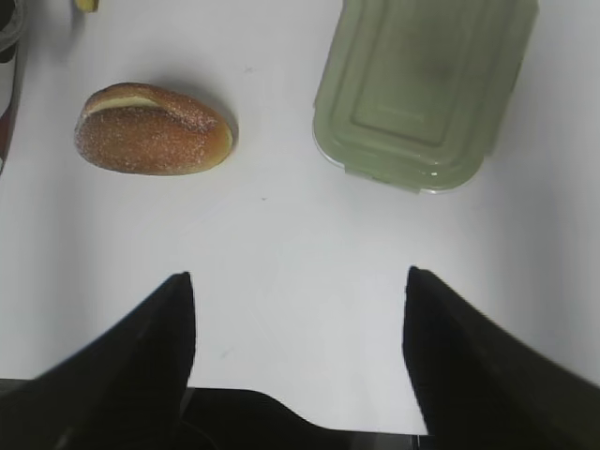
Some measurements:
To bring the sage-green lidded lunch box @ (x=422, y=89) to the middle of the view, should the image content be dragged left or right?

left

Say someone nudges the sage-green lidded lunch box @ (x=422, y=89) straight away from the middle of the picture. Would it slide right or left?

right

